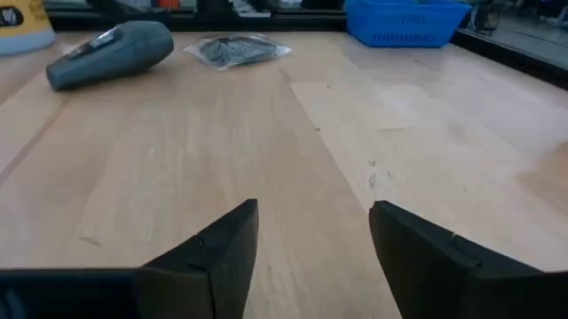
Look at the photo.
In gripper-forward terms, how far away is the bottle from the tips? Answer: 24.2 centimetres
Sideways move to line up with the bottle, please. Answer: left 28.8 centimetres
